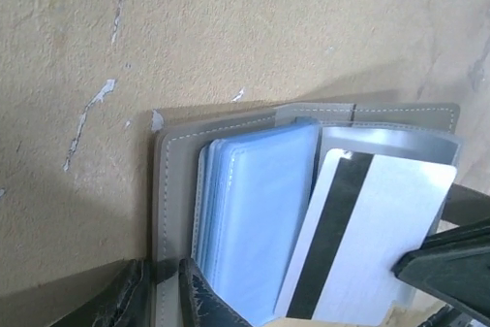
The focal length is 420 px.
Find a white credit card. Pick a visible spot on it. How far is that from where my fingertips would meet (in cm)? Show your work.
Where the fingertips would meet: at (163, 268), depth ≈ 14.8 cm
White credit card: at (380, 193), depth ≈ 17.2 cm
Forward = object depth − fingertip depth = 17.2 − 14.8 = 2.4 cm
Right of the fingertips ≈ 8.8 cm
Down from the fingertips ≈ -2.7 cm
Distance = √(forward² + right² + down²) = √(2.4² + 8.8² + (-2.7)²) = 9.5 cm
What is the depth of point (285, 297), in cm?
19.0
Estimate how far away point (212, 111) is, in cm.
14.9
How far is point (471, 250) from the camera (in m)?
0.170
